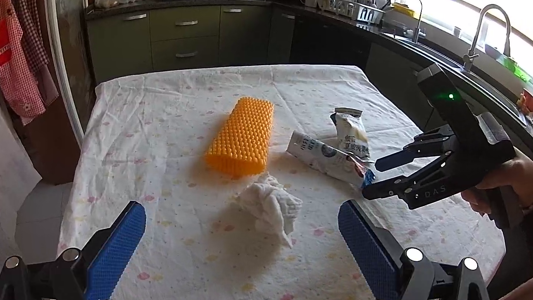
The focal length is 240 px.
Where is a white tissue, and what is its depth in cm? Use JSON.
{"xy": [265, 199], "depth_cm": 20.1}
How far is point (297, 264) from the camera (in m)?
0.19
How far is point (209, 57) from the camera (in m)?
1.57
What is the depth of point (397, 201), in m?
0.24
